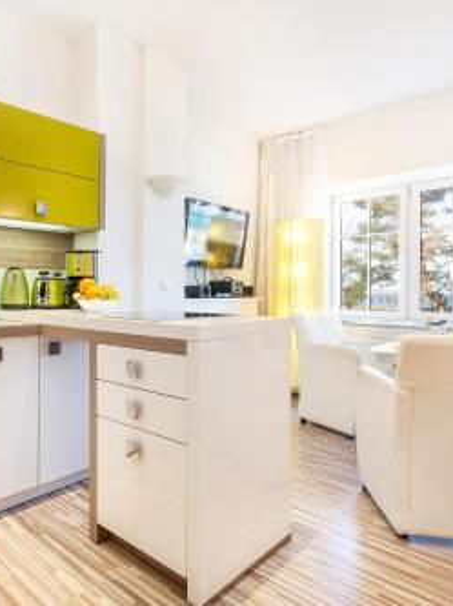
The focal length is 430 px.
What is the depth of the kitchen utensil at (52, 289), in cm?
263.1
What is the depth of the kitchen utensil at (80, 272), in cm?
273.2
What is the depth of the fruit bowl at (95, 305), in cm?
227.9
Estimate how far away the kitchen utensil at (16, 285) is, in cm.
257.0
